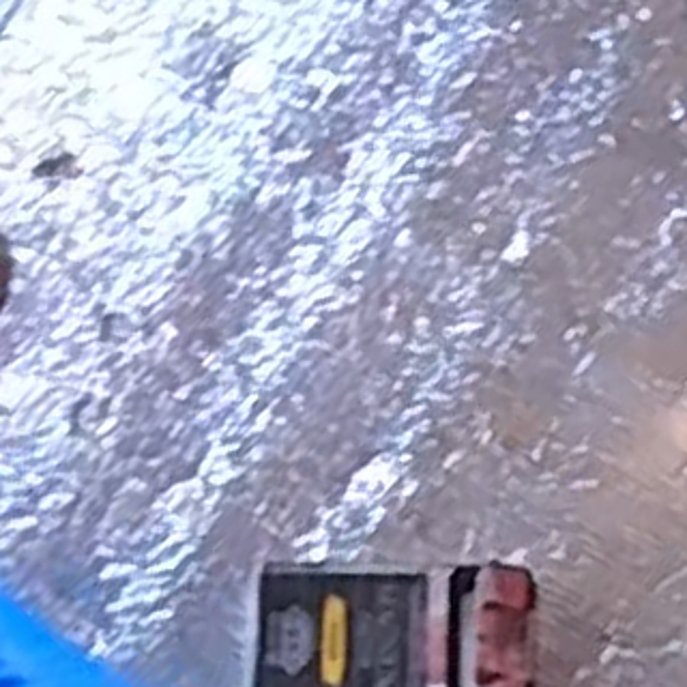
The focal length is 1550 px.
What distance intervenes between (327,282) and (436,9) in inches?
5.20

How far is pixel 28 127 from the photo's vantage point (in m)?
0.636

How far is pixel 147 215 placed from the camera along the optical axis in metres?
0.628

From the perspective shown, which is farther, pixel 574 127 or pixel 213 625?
pixel 574 127

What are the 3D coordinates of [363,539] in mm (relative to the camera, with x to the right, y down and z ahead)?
(8, 74, 598)

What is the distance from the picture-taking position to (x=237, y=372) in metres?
0.613

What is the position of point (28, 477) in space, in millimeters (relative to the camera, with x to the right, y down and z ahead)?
(-117, 49, 597)

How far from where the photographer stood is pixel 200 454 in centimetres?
60.5

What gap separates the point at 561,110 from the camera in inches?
25.48

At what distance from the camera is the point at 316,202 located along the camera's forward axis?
634 millimetres

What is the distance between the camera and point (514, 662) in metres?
0.568

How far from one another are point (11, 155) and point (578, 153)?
233mm

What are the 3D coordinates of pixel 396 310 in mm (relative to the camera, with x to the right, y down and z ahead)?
(21, -13, 622)

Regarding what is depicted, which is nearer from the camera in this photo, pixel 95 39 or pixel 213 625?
pixel 213 625

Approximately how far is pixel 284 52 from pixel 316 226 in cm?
8.1

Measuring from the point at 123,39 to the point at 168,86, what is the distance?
2.9 centimetres

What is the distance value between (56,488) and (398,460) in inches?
5.07

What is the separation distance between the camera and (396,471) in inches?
23.81

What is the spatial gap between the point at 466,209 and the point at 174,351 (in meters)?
0.132

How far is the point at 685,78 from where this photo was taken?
0.652m
